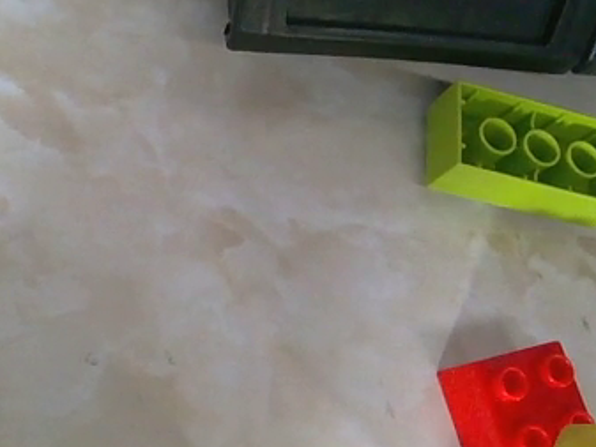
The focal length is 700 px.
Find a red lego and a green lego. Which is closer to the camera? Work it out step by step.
Red lego: at (513, 400), depth ≈ 18.7 cm
Green lego: at (510, 152), depth ≈ 21.9 cm
Depths: 18.7 < 21.9
Closer to the camera: red lego
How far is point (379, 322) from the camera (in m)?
0.21
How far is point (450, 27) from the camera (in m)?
0.22
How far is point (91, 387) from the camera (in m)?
0.18
